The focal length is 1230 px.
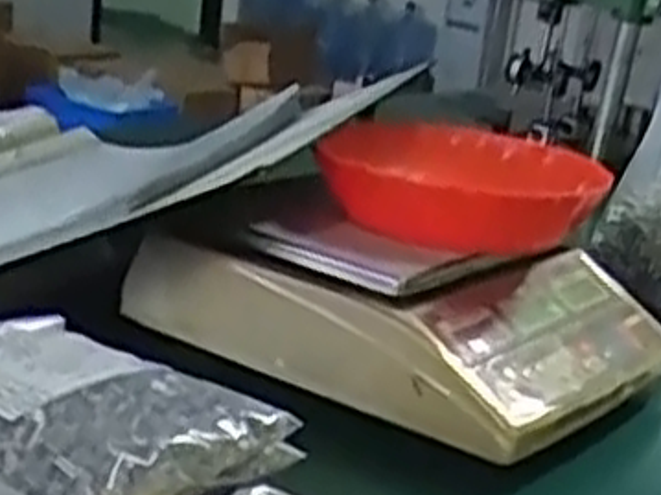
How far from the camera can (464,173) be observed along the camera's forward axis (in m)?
0.946

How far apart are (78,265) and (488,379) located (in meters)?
0.460

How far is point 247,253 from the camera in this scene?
0.824 metres

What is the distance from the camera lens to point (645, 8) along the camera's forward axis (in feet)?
5.425

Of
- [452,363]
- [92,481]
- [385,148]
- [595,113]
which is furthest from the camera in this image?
[595,113]

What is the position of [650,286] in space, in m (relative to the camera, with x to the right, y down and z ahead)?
(0.290, 0.035, 1.099)

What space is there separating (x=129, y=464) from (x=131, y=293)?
0.393 m

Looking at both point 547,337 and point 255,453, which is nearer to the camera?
point 255,453

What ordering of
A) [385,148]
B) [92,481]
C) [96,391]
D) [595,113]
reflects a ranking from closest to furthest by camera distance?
[92,481], [96,391], [385,148], [595,113]

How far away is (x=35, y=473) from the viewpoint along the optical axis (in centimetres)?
49.2

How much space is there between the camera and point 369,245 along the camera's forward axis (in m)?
0.842

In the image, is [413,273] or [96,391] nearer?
[96,391]

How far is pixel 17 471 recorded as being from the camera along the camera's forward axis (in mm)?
493

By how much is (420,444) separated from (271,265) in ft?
0.505

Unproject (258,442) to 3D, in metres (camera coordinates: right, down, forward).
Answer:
(-0.033, 0.089, 0.561)

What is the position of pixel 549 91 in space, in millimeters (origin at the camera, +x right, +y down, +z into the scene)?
(319, -228, 1788)

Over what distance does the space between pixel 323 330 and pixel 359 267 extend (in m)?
0.050

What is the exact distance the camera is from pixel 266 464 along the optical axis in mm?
584

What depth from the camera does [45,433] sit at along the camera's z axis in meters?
0.513

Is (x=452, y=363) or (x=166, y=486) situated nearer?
(x=166, y=486)

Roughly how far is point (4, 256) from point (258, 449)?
34.5 cm

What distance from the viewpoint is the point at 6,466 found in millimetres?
496
